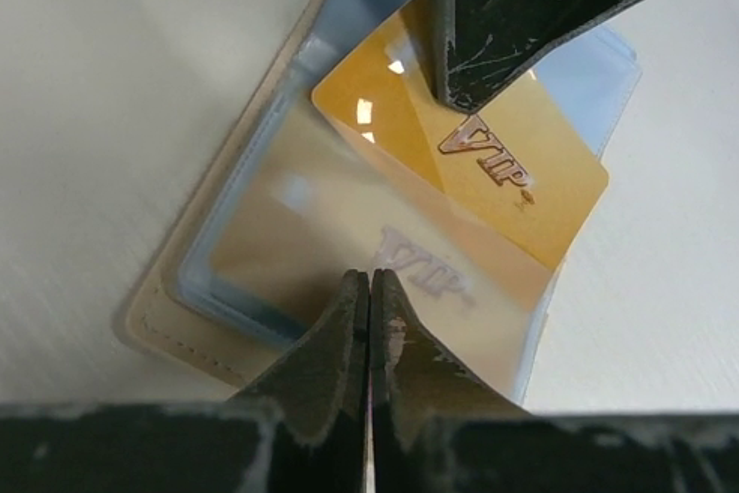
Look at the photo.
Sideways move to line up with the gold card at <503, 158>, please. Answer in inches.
Right by 1.4 in.
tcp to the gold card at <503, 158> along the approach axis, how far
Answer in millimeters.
Approximately 43 mm.
